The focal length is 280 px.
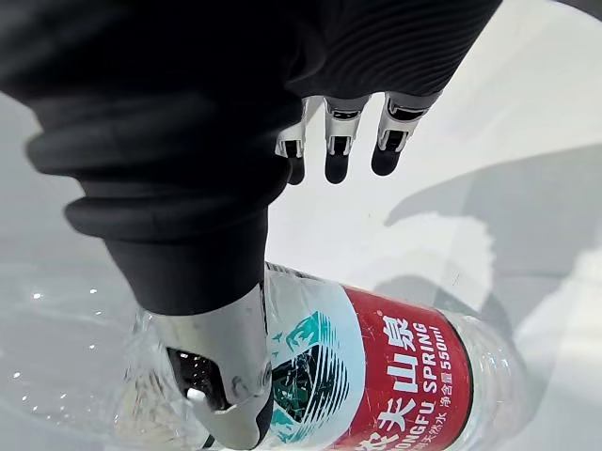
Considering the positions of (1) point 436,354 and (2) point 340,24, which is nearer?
(2) point 340,24

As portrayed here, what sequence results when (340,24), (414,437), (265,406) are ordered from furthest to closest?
(414,437) → (265,406) → (340,24)

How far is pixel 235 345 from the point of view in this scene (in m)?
0.07

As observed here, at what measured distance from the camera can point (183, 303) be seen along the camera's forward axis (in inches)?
2.59

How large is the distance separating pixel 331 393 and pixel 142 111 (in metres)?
0.10

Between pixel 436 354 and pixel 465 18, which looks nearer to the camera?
pixel 465 18

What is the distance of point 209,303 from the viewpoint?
6.7 centimetres

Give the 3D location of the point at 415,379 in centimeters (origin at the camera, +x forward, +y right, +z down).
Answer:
(11.0, 4.7, 5.6)

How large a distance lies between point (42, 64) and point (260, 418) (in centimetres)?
9.9

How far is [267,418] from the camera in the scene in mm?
87

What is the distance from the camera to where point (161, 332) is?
7.2 centimetres

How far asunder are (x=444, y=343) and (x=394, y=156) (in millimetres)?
102

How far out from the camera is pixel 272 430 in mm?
94

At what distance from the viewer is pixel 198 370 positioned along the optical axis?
2.83 inches

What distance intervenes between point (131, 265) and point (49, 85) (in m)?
0.04

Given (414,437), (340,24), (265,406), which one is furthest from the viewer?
(414,437)

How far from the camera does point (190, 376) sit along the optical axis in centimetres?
7.2

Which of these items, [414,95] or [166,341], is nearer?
[166,341]

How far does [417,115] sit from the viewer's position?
0.13m

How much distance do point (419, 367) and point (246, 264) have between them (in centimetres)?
8.7

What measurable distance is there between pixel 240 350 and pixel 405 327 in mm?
75

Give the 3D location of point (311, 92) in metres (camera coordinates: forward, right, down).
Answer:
(0.095, 0.006, -0.048)

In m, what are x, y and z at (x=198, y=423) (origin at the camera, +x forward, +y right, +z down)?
(0.088, -0.030, 0.059)
